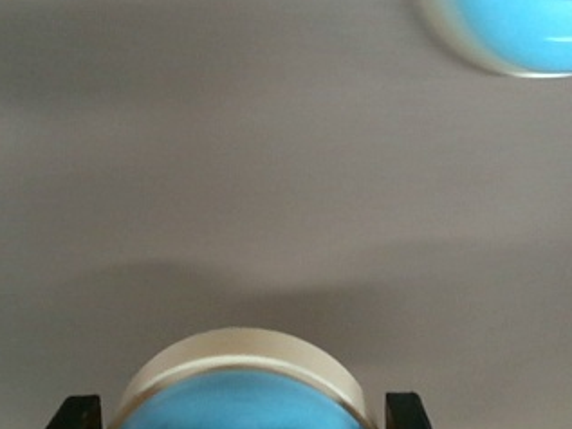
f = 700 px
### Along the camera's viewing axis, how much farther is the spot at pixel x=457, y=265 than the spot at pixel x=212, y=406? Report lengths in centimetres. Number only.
8.4

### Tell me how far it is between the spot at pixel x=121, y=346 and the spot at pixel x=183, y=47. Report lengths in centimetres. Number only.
9.2

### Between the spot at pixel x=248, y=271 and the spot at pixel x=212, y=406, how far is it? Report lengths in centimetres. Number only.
8.6

